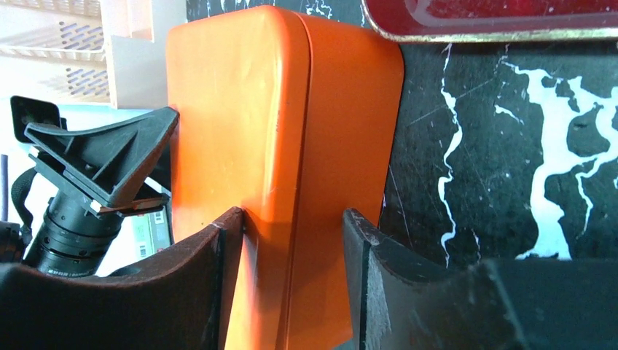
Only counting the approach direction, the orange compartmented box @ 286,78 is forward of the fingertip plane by 1.8 centimetres.
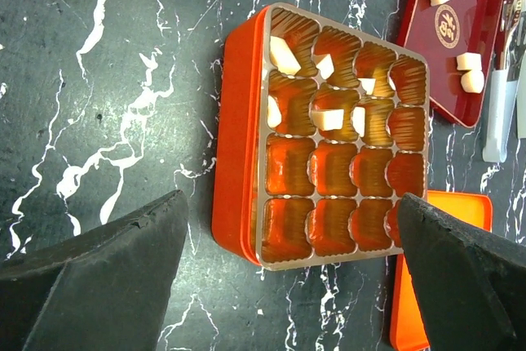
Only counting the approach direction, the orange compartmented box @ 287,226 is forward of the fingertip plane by 5.3 centimetres.
